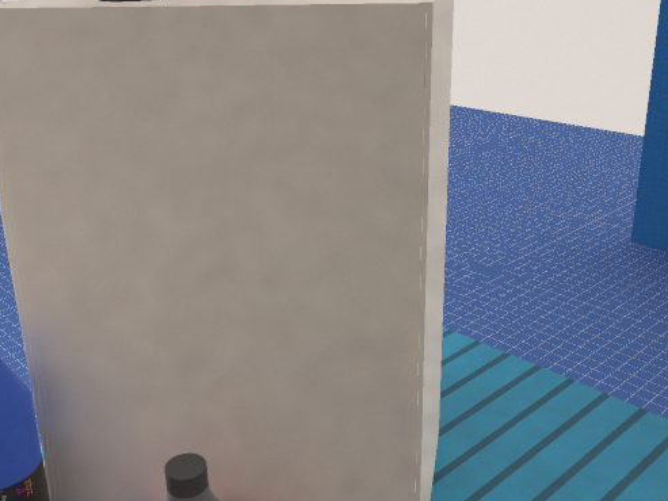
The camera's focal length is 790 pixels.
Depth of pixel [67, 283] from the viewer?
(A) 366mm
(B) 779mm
B
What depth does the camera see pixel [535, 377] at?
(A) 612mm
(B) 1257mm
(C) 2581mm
B
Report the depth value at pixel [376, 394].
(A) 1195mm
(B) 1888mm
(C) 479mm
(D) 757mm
D
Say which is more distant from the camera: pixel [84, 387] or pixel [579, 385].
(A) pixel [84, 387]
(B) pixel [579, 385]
B
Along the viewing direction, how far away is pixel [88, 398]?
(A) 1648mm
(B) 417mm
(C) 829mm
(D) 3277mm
C
